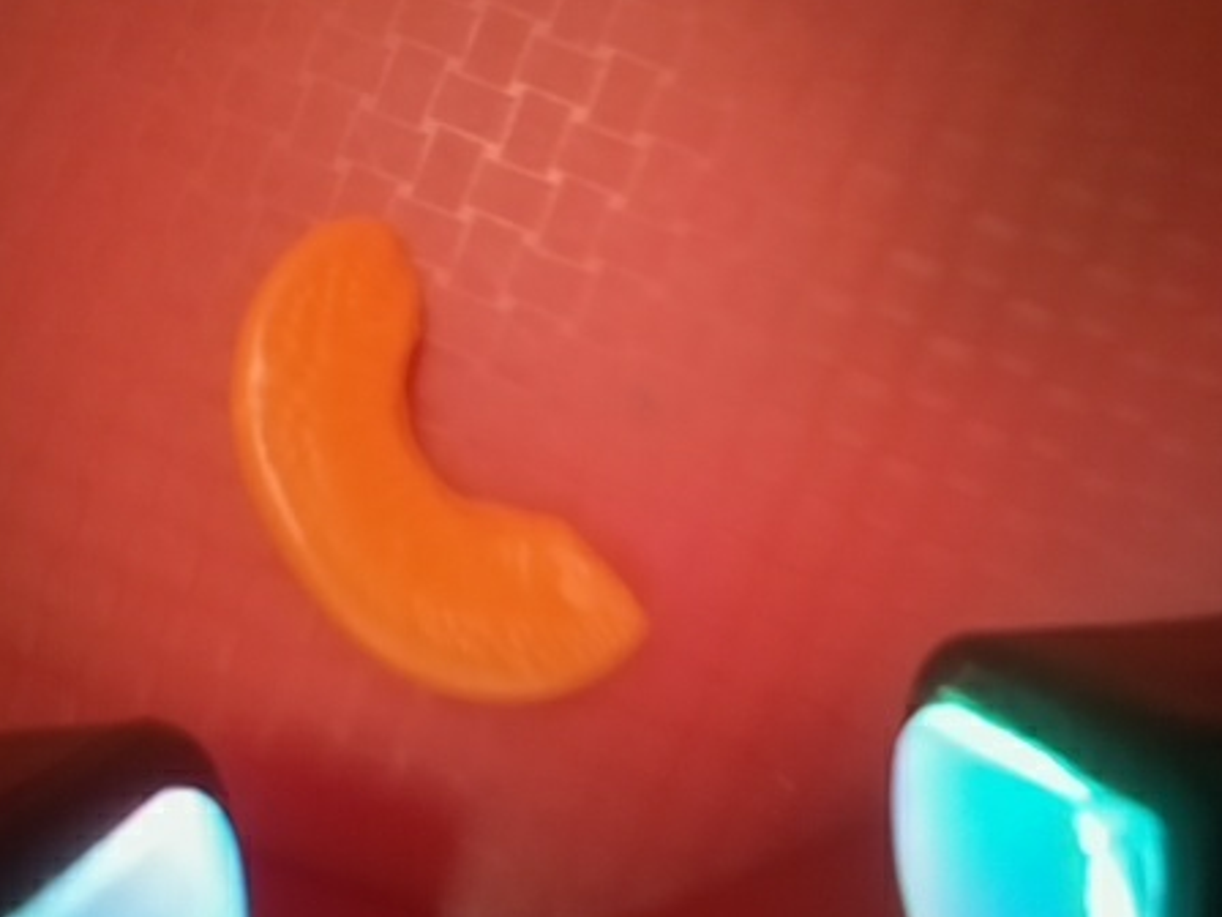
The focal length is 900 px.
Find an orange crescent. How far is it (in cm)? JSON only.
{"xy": [410, 484], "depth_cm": 10.2}
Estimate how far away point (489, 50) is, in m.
0.110
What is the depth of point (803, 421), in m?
0.111
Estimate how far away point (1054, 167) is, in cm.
11.1
